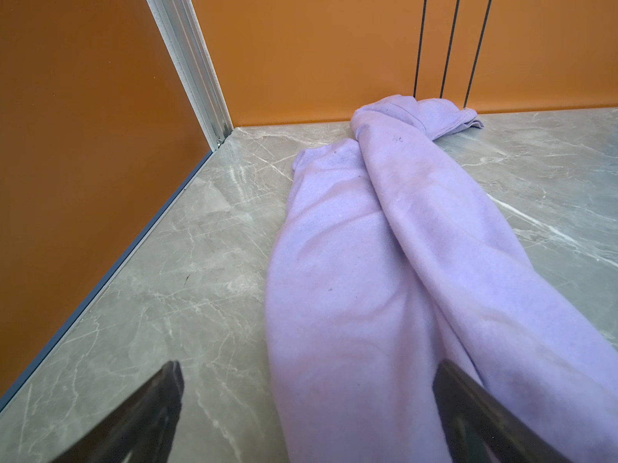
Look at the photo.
How far is the surface at (528,176) from me, looking through this camera? Reply in plain English. -> It's about 25.3 cm away.
Could you estimate how far the surface at (577,277) is from the camera? Reply in plain English. -> The camera is 18.0 cm from the surface at (577,277).
If I'm looking through this camera, how far away is the surface at (459,379)? Reply in plain English. -> It's roughly 8.4 cm from the lens.
Can you tell how far the surface at (156,135) is from the camera? Reply in plain English. -> Looks like 37.1 cm.
What depth would a depth sensor at the camera report for the surface at (502,350)? Reply in plain English. -> Approximately 12.6 cm.
Straight-line distance, the surface at (97,401) to the surface at (577,277)? Reply in plain English. -> It comes to 33.8 cm.
Report the depth value at the surface at (97,401). Reply in plain English. -> Roughly 17.7 cm from the viewpoint.
